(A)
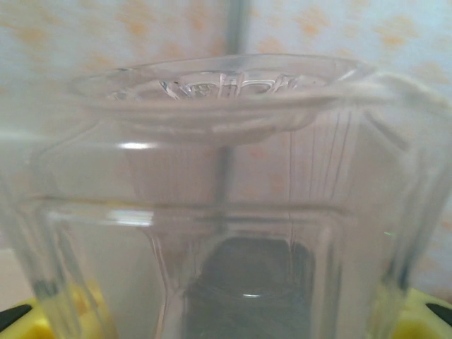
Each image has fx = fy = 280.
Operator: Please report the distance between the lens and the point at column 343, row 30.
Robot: 495 millimeters
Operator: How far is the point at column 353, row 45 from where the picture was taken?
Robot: 497 millimeters
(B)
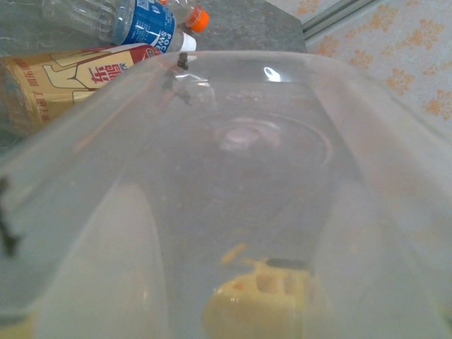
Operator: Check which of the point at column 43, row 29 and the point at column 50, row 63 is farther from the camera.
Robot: the point at column 43, row 29
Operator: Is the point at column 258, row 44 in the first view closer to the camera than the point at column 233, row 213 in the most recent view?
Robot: no
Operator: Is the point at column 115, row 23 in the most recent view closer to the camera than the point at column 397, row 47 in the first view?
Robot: yes
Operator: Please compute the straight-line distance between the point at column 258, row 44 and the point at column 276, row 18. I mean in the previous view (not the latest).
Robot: 59 millimeters
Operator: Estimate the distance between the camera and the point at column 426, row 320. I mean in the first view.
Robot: 55 millimeters
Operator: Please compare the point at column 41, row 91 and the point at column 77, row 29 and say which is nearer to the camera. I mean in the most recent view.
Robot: the point at column 41, row 91
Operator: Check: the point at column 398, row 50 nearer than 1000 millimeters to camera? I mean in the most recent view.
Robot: yes
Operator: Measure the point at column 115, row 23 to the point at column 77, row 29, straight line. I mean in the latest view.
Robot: 40 millimeters
